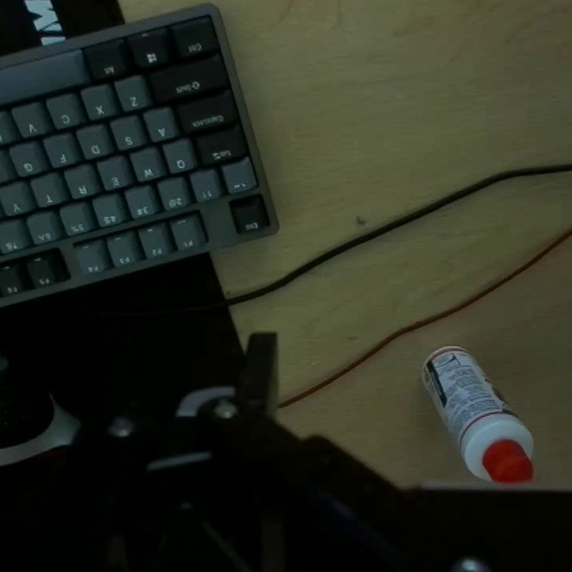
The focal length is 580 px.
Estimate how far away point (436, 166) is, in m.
0.375
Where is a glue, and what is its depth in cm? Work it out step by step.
Position in the image: (464, 397)
Edges: (449, 433), (506, 404)
Span in pixels = sqrt((506 - 449)^2 + (433 - 404)^2) = 64 px
Physical span: about 3.9 cm
Depth = focal length * physical span / span in pixels = 580 * 3.9 / 64 = 35.3 cm
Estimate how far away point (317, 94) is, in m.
0.353
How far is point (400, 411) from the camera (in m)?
0.435
